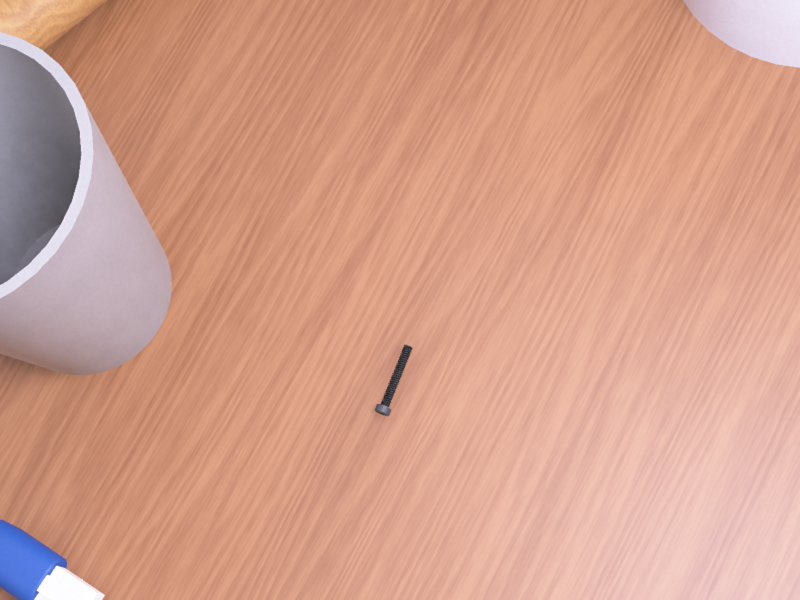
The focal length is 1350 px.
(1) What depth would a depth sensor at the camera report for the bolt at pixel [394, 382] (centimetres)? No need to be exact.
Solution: About 40 centimeters
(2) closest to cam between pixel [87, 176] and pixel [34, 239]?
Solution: Pixel [87, 176]
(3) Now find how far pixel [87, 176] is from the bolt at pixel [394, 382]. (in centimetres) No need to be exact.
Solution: About 12 centimeters
